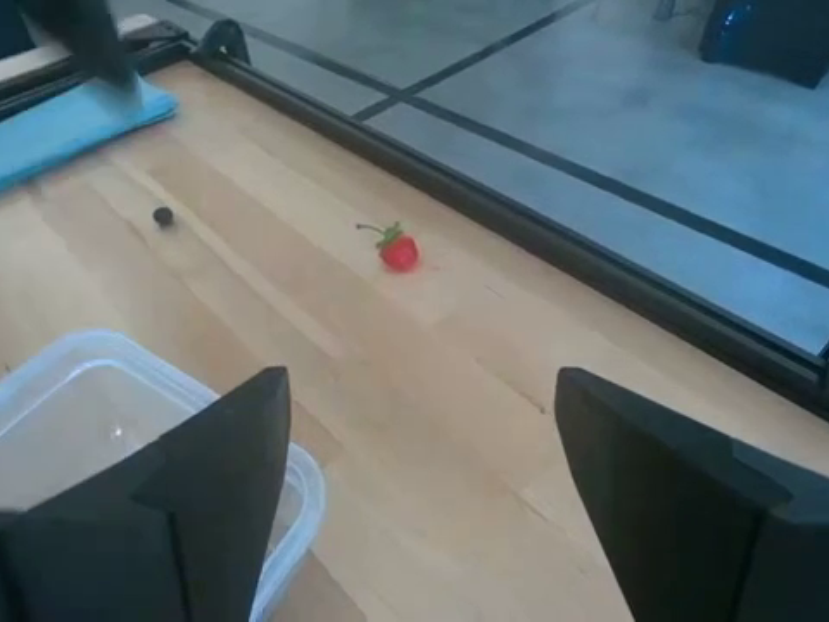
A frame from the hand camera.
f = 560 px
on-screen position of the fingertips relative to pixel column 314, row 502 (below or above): above
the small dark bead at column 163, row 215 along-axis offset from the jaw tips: 36.8 cm
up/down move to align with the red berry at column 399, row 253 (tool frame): down: 4.9 cm
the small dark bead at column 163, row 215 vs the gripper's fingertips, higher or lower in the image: higher
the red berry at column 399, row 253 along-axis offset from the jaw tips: 30.3 cm
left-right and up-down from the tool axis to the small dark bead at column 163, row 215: left: 18.5 cm / down: 3.3 cm
